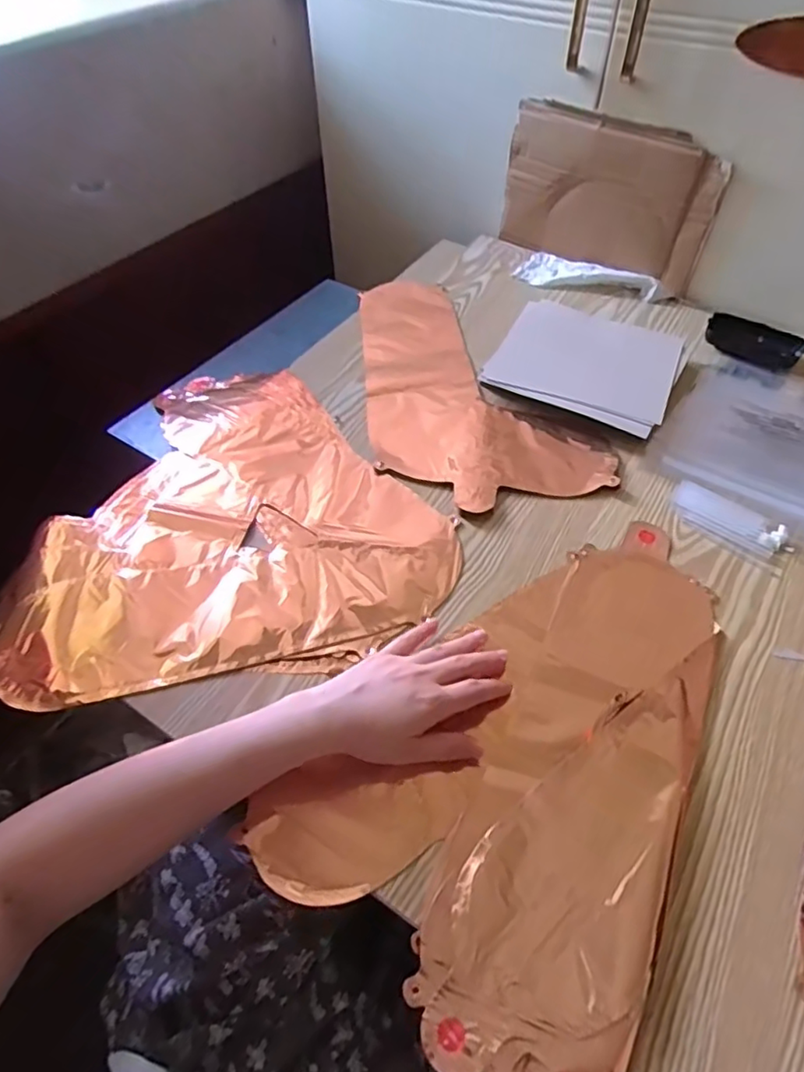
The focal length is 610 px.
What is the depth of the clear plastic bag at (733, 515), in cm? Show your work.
Edge pixels: (672, 495), (794, 551)
True size ≈ 12.6 cm
Size in the image = √((794 − 672)² + (551 − 495)²) = 134 px
Depth = focal length × true size ÷ size in the image = 610 × 12.6 ÷ 134 = 57.4 cm
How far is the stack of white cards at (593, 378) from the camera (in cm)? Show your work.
Edge pixels: (507, 335), (671, 392)
True size ≈ 20.2 cm
Size in the image = √((671 − 507)² + (392 − 335)²) = 174 px
Depth = focal length × true size ÷ size in the image = 610 × 20.2 ÷ 174 = 70.8 cm
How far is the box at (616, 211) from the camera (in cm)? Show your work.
Edge pixels: (509, 151), (712, 228)
True size ≈ 28.1 cm
Size in the image = √((712 − 509)² + (228 − 151)²) = 217 px
Depth = focal length × true size ÷ size in the image = 610 × 28.1 ÷ 217 = 79.0 cm
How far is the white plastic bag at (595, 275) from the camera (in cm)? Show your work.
Edge pixels: (513, 270), (661, 299)
True size ≈ 20.5 cm
Size in the image = √((661 − 513)² + (299 − 270)²) = 151 px
Depth = focal length × true size ÷ size in the image = 610 × 20.5 ÷ 151 = 82.8 cm
